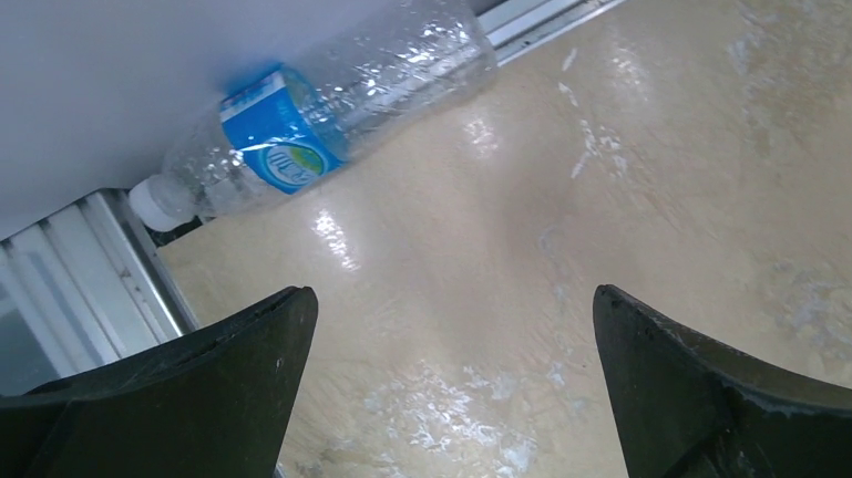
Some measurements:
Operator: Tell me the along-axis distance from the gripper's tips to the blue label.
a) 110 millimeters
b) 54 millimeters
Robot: a
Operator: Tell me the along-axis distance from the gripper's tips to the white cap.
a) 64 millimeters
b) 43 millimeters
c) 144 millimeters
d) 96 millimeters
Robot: d
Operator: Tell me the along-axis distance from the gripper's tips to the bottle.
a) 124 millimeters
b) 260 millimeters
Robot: a
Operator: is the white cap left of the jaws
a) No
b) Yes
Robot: b
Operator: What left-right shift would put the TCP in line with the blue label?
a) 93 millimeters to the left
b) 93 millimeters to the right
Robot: a
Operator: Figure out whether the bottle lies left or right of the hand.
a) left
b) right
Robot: a
